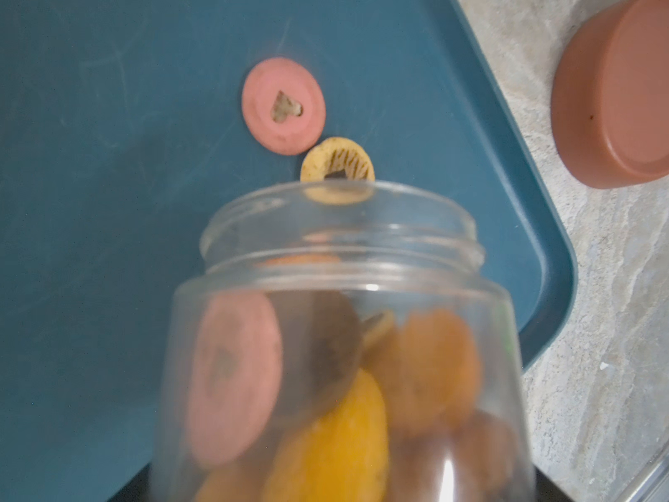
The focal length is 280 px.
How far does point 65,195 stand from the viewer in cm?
9.5

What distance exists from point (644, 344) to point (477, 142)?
0.188m

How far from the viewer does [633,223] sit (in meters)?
0.165

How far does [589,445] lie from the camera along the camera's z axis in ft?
0.599

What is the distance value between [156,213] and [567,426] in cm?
25.7

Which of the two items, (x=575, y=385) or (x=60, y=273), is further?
(x=575, y=385)

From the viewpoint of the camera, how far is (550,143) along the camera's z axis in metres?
0.143

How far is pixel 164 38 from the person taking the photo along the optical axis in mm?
97

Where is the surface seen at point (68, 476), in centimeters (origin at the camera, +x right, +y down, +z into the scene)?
(-10.0, 7.9, 10.4)

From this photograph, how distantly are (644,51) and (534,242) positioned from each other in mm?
97

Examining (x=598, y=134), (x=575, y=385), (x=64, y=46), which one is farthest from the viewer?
(x=575, y=385)

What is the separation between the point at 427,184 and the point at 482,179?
0.098 ft

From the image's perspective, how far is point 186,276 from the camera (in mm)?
106

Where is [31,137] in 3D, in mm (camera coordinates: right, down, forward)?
(-94, -33, 91)

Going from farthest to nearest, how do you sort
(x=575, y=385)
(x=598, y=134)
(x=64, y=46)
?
(x=575, y=385), (x=598, y=134), (x=64, y=46)

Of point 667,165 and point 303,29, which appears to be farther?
point 667,165

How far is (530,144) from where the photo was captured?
5.50 inches

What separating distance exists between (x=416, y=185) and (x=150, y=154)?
10.3cm

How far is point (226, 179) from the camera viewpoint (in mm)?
105

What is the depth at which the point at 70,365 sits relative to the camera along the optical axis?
0.100 meters

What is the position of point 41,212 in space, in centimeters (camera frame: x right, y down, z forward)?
(-9.5, -1.2, 9.3)

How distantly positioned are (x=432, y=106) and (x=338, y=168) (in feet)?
0.168

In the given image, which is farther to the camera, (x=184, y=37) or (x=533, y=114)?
(x=533, y=114)
